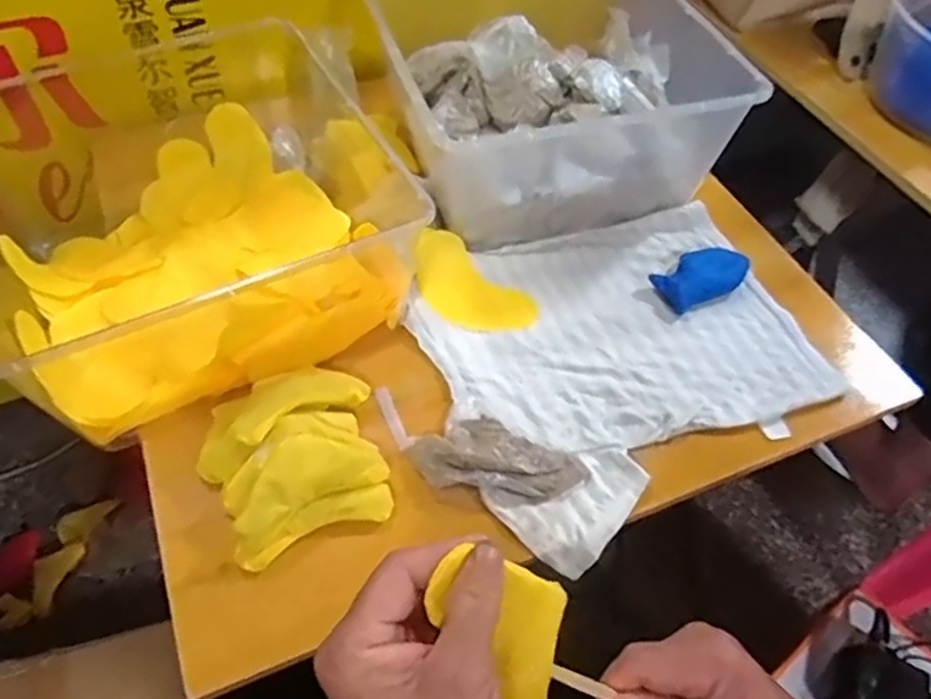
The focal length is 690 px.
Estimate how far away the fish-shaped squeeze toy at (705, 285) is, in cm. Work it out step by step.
Edge pixels: (659, 294), (747, 258)
Real span ≈ 8.7 cm
Span in the image = √((747 − 659)² + (294 − 258)²) = 95 px
Distance from the camera = focal length × real span ÷ span in the image = 690 × 8.7 ÷ 95 = 63.2 cm
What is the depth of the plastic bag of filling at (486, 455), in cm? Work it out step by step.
Edge pixels: (414, 440), (580, 482)
Real span ≈ 12.7 cm
Span in the image = √((580 − 414)² + (482 − 440)²) = 171 px
Distance from the camera = focal length × real span ÷ span in the image = 690 × 12.7 ÷ 171 = 51.2 cm
